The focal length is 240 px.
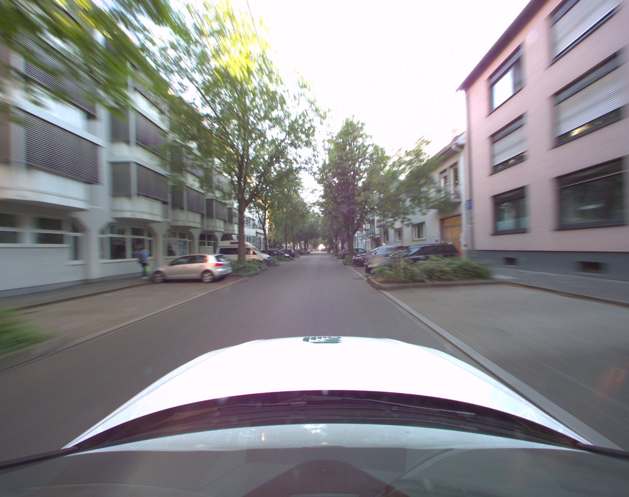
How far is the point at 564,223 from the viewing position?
860cm

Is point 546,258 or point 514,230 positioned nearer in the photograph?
point 546,258

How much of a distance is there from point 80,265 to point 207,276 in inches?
223

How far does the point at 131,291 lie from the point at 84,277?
3630 mm

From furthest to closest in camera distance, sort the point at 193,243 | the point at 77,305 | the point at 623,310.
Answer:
the point at 193,243, the point at 77,305, the point at 623,310

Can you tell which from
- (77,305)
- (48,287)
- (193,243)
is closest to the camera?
(77,305)

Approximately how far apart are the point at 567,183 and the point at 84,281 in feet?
67.6

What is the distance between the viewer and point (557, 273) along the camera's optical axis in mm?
8626

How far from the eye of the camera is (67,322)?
218 inches

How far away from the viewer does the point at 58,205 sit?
9.08m

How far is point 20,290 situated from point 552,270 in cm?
2009

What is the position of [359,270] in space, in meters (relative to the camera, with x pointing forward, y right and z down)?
(15.15, 2.58, 1.51)

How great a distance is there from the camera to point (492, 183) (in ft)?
38.7

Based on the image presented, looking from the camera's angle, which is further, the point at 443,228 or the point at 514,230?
the point at 443,228

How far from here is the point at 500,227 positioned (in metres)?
11.8

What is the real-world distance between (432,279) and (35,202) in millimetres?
14631

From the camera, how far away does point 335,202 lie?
2352cm

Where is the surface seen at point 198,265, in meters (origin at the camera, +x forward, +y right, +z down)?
(11.96, -6.14, 0.92)

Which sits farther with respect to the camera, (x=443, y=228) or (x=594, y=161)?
(x=443, y=228)

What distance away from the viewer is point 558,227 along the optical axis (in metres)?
8.69

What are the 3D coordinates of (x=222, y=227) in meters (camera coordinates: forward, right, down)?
(23.69, -9.72, -1.90)

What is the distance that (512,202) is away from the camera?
11476 millimetres

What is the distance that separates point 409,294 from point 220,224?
67.8 feet
